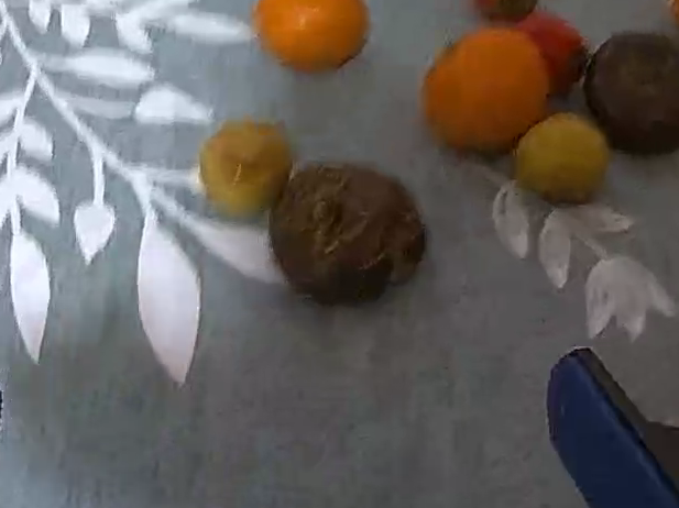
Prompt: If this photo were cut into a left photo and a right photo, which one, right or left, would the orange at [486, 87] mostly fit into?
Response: Right.

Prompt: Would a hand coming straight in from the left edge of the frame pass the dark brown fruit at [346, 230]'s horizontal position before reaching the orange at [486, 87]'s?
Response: Yes.

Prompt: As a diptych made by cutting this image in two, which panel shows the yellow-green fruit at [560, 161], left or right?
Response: Right.

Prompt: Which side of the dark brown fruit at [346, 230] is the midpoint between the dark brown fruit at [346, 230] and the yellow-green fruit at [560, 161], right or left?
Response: Right.

